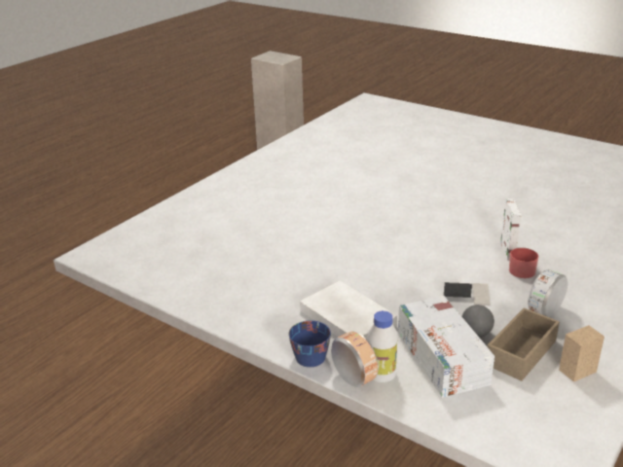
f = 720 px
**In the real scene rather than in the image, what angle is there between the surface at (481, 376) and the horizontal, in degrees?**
90°.

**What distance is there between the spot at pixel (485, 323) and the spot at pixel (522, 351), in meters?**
0.08 metres.

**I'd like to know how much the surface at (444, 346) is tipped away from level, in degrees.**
0°.

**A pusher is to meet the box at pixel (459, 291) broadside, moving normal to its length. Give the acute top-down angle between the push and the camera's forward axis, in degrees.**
7°.

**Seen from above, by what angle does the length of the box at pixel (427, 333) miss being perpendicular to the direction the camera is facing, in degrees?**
72°.

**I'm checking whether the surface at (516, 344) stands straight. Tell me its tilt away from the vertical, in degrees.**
90°.

